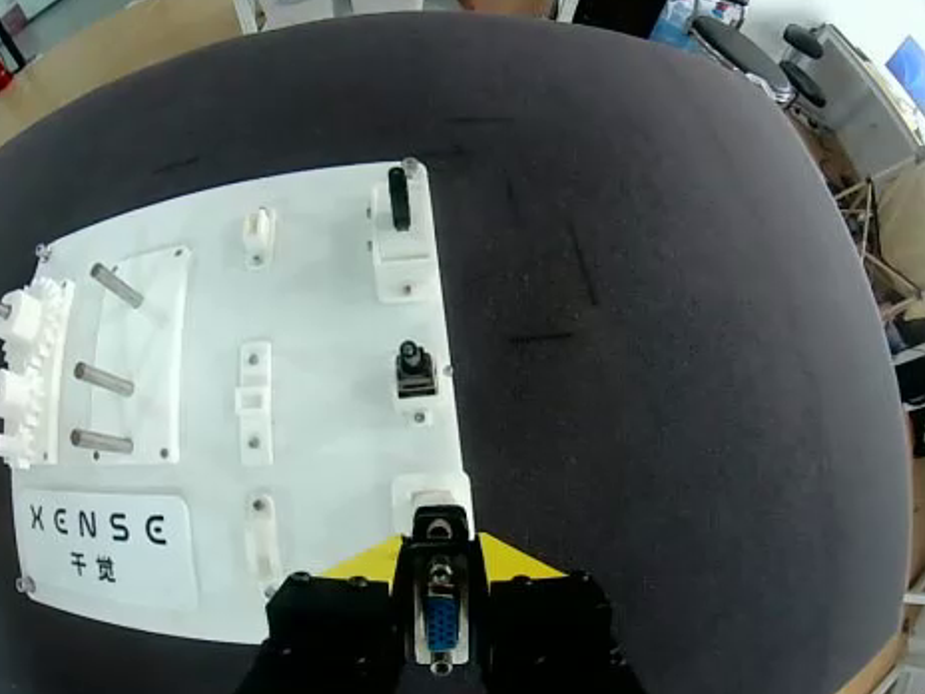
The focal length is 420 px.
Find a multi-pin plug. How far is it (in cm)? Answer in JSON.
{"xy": [439, 629], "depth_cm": 9.7}
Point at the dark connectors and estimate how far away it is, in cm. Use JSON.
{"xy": [413, 371], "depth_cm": 17.4}
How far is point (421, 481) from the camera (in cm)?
18.6
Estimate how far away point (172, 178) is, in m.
0.214
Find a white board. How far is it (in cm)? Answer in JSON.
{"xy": [325, 322], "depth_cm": 19.6}
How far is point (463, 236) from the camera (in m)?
0.223
